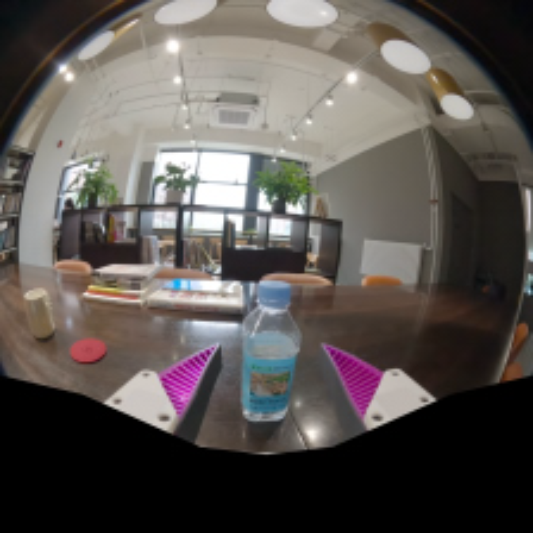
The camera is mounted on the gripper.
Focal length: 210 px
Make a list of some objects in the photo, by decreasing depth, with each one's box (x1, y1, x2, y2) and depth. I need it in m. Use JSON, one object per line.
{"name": "white radiator", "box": [359, 240, 424, 286], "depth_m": 2.886}
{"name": "white air conditioner", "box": [209, 93, 259, 128], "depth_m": 2.798}
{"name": "green potted plant", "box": [255, 162, 319, 214], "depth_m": 1.844}
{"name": "green potted plant", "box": [155, 162, 200, 205], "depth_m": 1.708}
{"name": "orange chair", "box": [262, 274, 333, 286], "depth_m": 1.093}
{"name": "book", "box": [148, 286, 245, 314], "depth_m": 0.534}
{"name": "clear plastic water bottle", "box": [240, 281, 302, 421], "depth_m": 0.188}

